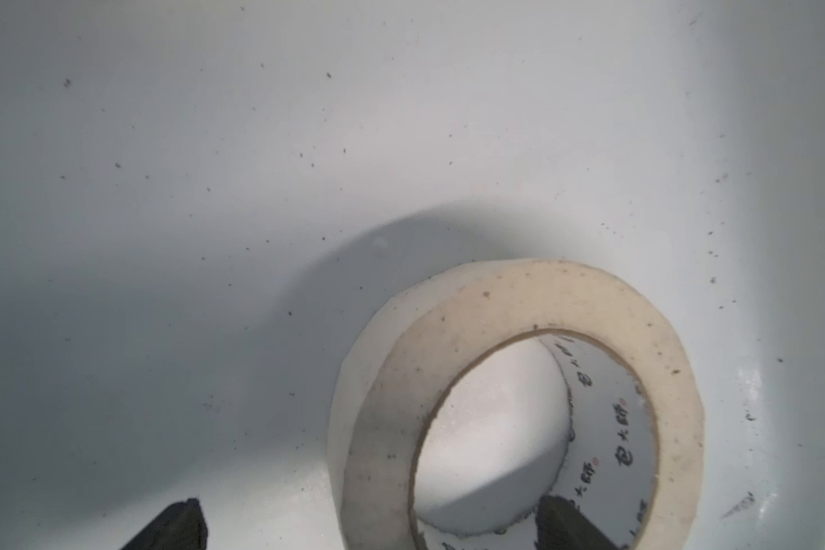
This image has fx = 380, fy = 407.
The camera is separated from the cream-beige masking-tape roll at [617, 421] by 12.4 cm.
Horizontally, the cream-beige masking-tape roll at [617, 421] is offset from the gripper to the right.
